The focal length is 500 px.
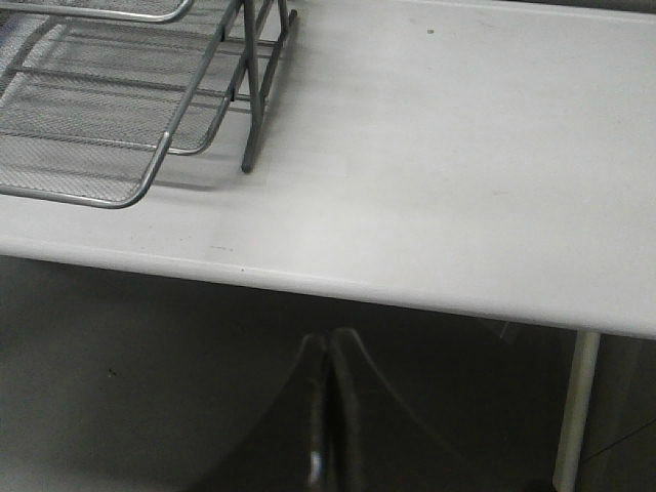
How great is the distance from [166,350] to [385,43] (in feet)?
2.864

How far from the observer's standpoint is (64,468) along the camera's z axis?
3.403 feet

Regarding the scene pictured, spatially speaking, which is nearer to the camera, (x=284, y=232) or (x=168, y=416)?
(x=284, y=232)

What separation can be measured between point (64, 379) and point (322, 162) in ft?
3.105

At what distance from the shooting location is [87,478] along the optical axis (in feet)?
3.371

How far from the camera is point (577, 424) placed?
0.862m

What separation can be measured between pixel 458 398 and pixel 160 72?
825mm

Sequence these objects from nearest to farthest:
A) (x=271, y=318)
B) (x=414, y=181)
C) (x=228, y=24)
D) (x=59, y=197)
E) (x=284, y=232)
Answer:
(x=59, y=197)
(x=228, y=24)
(x=284, y=232)
(x=414, y=181)
(x=271, y=318)

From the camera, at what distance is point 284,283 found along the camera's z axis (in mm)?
427

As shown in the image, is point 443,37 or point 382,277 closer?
point 382,277

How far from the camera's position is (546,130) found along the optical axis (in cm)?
53.9

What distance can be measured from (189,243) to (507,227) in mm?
287

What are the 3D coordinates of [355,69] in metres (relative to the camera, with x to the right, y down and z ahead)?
(0.036, -0.195, 0.599)

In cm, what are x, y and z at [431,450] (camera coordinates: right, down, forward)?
(1.4, 2.9, 6.8)

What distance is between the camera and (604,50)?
62.7 cm

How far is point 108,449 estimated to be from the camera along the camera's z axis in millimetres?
1057

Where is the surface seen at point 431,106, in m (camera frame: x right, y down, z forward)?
(0.118, -0.142, 0.562)

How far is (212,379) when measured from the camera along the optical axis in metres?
1.142

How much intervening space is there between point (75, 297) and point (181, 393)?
15.12 inches

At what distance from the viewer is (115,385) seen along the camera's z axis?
3.713ft

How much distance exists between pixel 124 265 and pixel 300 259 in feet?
0.499

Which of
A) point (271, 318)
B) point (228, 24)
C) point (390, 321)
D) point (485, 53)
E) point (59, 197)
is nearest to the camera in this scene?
point (59, 197)
